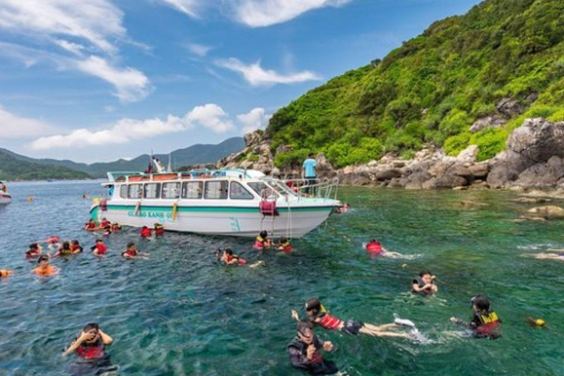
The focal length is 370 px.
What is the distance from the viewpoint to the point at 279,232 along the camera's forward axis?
18.7m

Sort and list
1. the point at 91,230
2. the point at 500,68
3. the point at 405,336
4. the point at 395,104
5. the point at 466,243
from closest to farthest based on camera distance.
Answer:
the point at 405,336 → the point at 466,243 → the point at 91,230 → the point at 500,68 → the point at 395,104

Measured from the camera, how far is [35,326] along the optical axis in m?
9.73

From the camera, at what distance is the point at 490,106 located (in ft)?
180

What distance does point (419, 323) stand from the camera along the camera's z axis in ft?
31.5

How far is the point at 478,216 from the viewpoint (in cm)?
2524

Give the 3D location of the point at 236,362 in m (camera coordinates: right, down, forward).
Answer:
(-0.99, 3.69, 7.82)

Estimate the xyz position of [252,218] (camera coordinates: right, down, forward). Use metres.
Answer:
(-1.55, 1.56, 18.82)

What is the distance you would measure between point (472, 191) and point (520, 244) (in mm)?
23836

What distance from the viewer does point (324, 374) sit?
7.29 m

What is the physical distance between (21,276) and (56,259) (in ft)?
7.96

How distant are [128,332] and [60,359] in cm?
166

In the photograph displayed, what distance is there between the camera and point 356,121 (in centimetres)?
8108

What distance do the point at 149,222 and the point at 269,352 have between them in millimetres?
17599

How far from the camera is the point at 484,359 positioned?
7.86m

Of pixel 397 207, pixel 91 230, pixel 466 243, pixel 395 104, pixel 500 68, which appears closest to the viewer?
pixel 466 243

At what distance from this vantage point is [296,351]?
24.7 feet

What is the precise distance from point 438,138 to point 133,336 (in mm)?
57741

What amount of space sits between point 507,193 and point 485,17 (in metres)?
62.7

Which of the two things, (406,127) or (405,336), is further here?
(406,127)

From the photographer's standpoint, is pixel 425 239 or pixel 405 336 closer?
pixel 405 336

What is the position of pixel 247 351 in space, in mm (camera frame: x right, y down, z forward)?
(-789, 3657, 8313)

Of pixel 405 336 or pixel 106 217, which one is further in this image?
pixel 106 217
